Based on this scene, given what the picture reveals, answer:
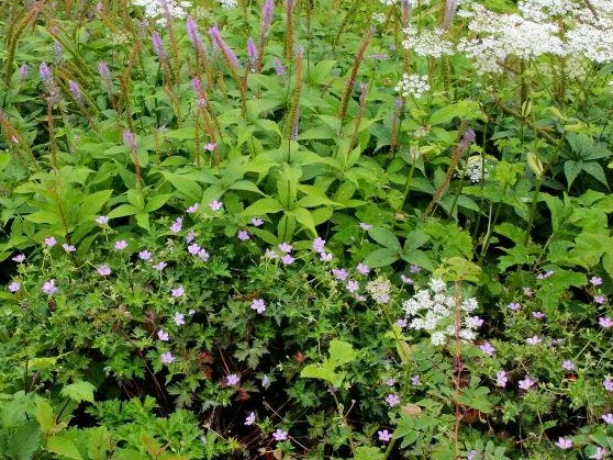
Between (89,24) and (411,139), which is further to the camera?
(89,24)

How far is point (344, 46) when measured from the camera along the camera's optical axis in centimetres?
417

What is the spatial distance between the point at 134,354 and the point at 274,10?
7.36ft

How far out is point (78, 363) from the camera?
2486 mm

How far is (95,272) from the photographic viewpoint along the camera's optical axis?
2794 mm

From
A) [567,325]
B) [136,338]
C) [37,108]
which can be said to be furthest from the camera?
[37,108]

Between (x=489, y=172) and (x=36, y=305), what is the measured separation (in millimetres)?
1927

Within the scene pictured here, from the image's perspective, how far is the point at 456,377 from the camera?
245 cm

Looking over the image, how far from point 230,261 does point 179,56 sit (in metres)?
1.24

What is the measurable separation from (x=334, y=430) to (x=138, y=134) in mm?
1658

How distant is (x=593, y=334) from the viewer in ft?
9.46

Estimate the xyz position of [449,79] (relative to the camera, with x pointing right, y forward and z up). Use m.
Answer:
(0.64, 3.80, 0.68)

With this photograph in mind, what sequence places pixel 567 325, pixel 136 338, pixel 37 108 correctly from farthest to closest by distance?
pixel 37 108
pixel 567 325
pixel 136 338

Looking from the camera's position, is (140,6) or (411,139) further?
(140,6)

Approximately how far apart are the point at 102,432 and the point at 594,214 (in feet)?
6.84

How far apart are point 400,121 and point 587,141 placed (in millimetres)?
784

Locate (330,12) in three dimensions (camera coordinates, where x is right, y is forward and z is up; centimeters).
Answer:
(12, 438, 116)

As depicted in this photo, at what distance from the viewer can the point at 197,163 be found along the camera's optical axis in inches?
126

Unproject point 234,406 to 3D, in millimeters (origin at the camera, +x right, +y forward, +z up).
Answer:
(-237, 2694, -578)

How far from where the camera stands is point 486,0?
15.6 feet

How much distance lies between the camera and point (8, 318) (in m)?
2.61

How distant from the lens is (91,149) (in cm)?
336

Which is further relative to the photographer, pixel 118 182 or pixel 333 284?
pixel 118 182
